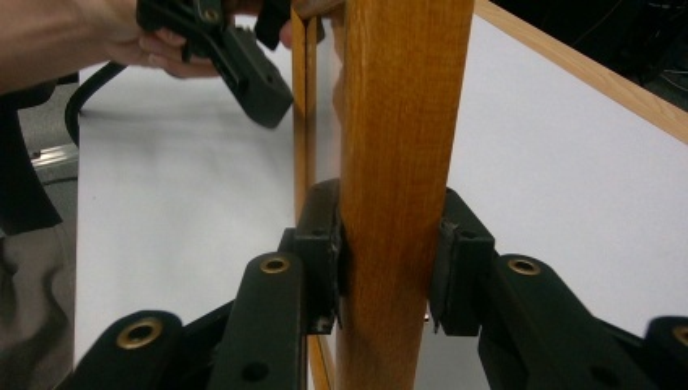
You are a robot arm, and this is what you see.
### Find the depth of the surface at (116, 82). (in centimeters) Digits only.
37.7

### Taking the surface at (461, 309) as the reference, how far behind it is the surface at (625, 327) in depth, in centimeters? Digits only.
13.7

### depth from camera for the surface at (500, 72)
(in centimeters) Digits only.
40.4

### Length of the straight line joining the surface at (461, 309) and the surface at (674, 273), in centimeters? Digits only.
25.7

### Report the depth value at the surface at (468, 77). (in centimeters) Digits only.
39.6

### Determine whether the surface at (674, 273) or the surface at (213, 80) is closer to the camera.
surface at (674, 273)

